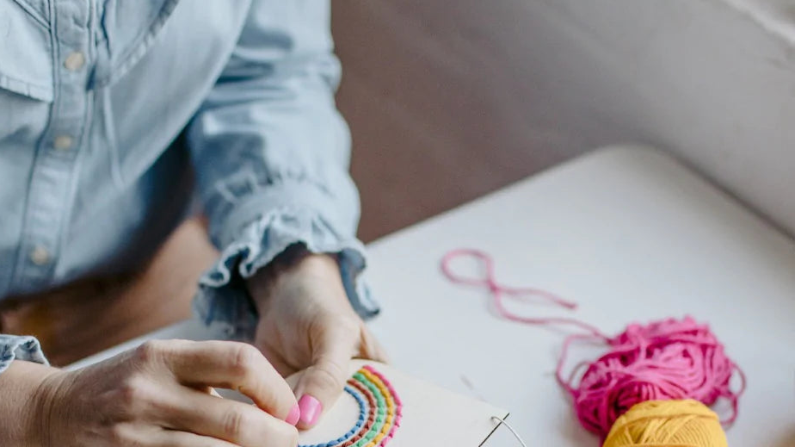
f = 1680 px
1. The ruffled cuff at pixel (268, 244) width in cm? Roughly is fine. Write numbers in words.
nine centimetres
